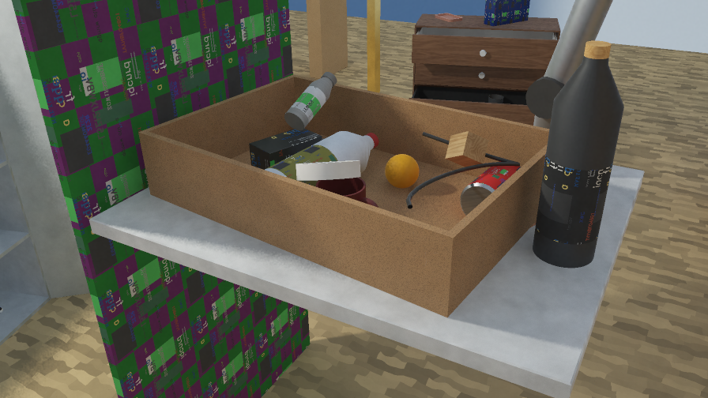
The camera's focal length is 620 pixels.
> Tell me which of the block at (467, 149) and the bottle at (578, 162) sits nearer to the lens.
Should be the bottle.
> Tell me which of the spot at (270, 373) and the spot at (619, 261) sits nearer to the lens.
Should be the spot at (270, 373).
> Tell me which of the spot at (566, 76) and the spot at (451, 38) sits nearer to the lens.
Should be the spot at (566, 76).
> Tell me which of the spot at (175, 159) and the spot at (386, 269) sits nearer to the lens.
Should be the spot at (386, 269).
